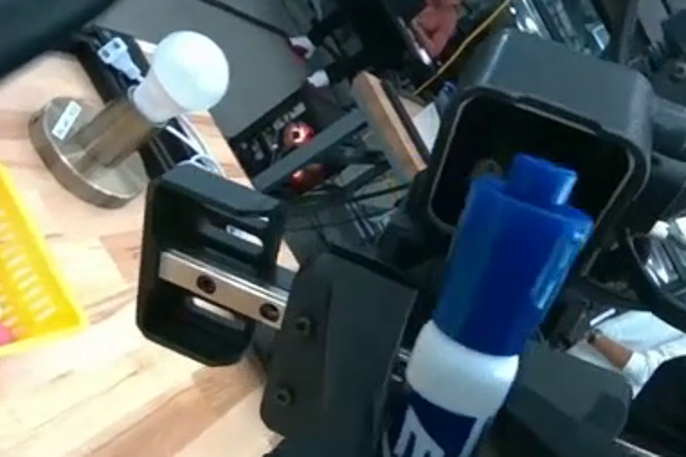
[request] From the point of view of a person staring straight into this camera, is the white bulb toward their left or right?
[reply] Right.
[request] If the white bulb were dragged vertically to the bottom of the photo, would the bottom-left quarter contain it?
[reply] Yes.
